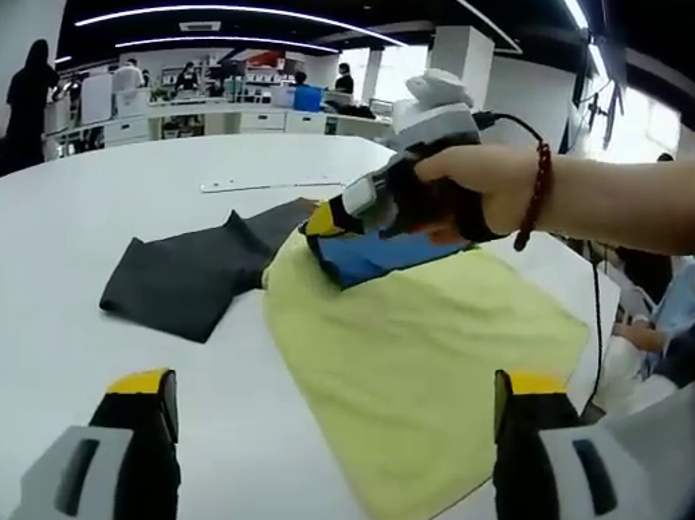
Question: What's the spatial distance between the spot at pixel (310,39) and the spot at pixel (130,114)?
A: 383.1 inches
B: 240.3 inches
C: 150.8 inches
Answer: B

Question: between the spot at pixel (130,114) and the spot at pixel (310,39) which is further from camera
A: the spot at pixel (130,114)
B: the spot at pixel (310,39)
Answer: B

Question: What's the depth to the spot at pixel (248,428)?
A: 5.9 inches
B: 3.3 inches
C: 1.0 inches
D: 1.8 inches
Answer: A

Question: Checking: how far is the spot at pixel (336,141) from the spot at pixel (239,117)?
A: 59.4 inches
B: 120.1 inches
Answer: A

